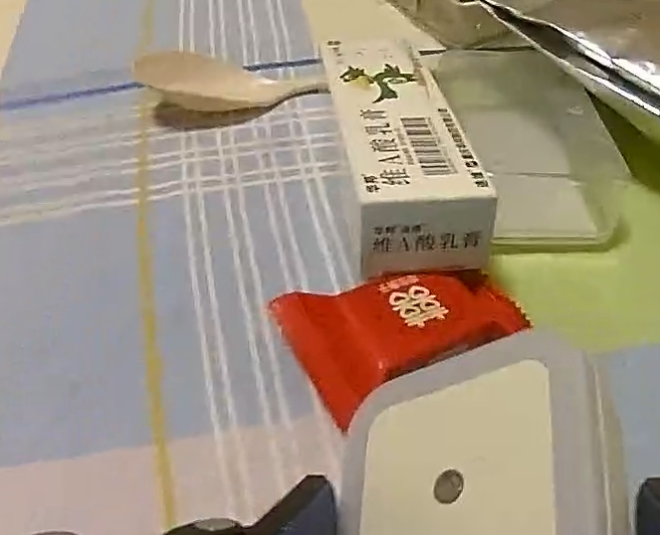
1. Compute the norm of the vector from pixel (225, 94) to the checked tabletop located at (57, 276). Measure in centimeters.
Approximately 10.3 centimeters.
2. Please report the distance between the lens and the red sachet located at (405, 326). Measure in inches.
Approximately 7.7 inches.
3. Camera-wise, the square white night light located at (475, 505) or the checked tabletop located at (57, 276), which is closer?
The square white night light.
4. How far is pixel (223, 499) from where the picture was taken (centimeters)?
Approximately 18.6 centimeters.
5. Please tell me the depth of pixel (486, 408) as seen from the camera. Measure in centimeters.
Approximately 14.1 centimeters.
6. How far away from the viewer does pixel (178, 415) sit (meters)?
Approximately 0.203 meters.
